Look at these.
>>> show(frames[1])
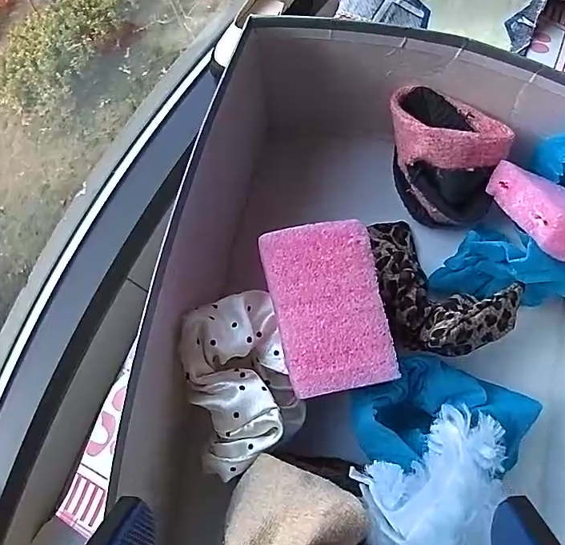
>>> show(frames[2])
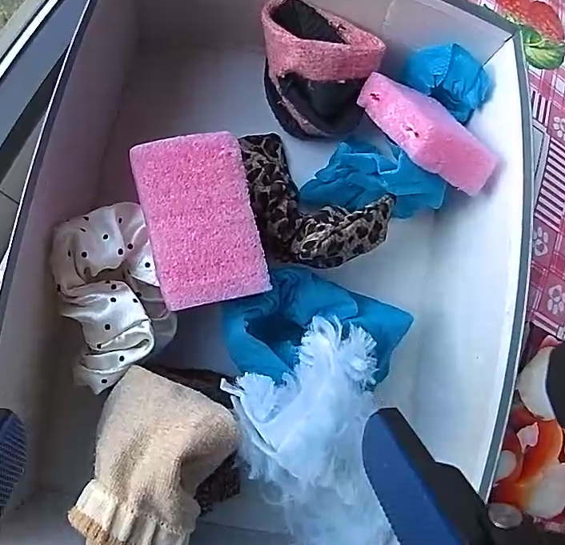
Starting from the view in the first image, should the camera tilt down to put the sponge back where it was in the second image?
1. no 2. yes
2
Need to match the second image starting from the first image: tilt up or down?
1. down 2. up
1
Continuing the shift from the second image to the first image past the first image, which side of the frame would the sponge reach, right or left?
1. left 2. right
2
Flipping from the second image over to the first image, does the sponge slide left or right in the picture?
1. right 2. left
1
